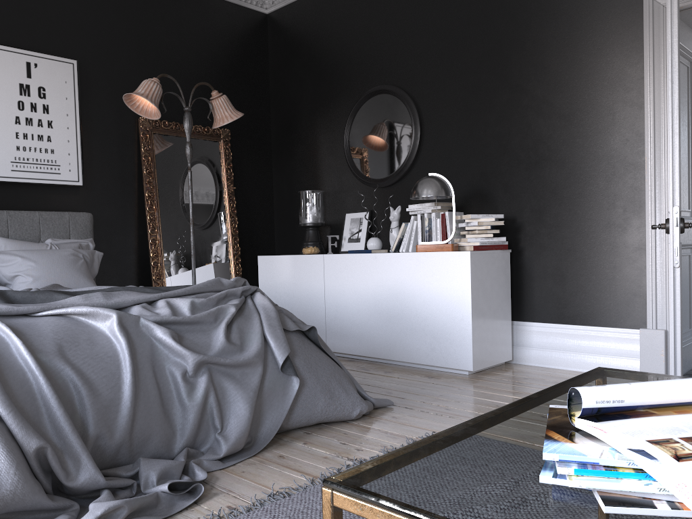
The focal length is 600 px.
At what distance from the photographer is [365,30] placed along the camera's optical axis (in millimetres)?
5590

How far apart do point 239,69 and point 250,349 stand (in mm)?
4266

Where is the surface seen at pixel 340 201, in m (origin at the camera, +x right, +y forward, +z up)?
(-0.06, 5.92, 0.69)

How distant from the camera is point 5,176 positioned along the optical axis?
4.67 metres

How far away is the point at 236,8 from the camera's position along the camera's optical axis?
20.6 ft

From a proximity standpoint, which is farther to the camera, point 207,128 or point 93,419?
point 207,128

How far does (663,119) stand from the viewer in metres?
3.85

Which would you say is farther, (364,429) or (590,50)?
(590,50)

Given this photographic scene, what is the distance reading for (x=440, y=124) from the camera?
5.06 meters

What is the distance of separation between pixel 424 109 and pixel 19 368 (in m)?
3.89

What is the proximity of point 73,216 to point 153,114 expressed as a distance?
106cm

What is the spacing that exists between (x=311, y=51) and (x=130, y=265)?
279 centimetres

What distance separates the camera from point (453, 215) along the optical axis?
4422mm

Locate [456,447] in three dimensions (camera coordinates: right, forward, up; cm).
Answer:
(20, 106, -31)

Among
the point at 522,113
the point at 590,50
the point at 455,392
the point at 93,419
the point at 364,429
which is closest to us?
the point at 93,419

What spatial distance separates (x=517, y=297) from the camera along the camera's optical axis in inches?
182

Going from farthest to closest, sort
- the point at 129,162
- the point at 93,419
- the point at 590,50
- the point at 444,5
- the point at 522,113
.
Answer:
the point at 129,162 → the point at 444,5 → the point at 522,113 → the point at 590,50 → the point at 93,419

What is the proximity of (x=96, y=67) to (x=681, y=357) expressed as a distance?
4.97 meters

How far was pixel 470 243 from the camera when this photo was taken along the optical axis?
4.42m

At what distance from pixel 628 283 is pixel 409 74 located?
2561mm

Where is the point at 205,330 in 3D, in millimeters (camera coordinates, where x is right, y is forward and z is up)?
(-684, 2909, -288)

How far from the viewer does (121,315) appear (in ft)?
8.62

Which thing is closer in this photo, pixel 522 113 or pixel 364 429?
pixel 364 429
